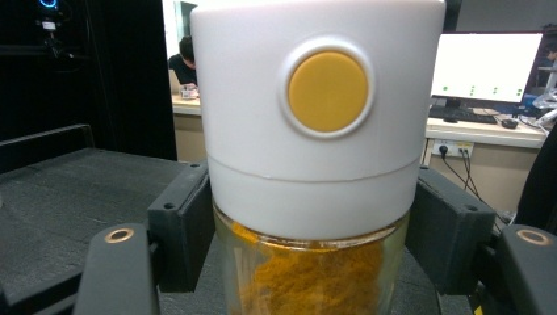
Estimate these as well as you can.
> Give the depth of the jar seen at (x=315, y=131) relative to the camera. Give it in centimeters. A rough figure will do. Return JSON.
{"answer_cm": 6}
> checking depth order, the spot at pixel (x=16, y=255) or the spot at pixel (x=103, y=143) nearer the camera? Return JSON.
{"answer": "spot at pixel (x=16, y=255)"}
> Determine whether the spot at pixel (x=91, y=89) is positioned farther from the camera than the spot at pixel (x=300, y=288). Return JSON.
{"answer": true}
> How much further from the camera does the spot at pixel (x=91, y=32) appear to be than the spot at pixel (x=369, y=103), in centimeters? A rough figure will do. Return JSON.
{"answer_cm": 111}
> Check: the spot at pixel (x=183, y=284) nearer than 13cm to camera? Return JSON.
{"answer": true}
